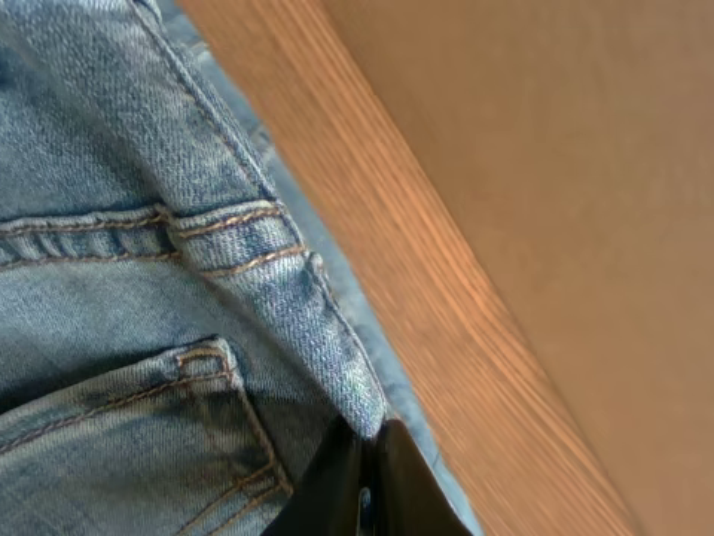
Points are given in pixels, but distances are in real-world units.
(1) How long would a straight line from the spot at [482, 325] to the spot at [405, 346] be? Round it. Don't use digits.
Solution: Eight centimetres
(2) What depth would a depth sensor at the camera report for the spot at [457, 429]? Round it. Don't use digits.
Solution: Thirty-one centimetres
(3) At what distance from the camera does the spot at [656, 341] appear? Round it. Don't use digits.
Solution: Thirty centimetres
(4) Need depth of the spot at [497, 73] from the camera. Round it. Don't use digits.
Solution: Twenty-five centimetres
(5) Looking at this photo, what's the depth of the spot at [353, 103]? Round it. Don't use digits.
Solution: Thirty centimetres
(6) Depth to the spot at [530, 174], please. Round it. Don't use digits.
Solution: Twenty-eight centimetres
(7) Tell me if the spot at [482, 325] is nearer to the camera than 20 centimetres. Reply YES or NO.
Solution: NO
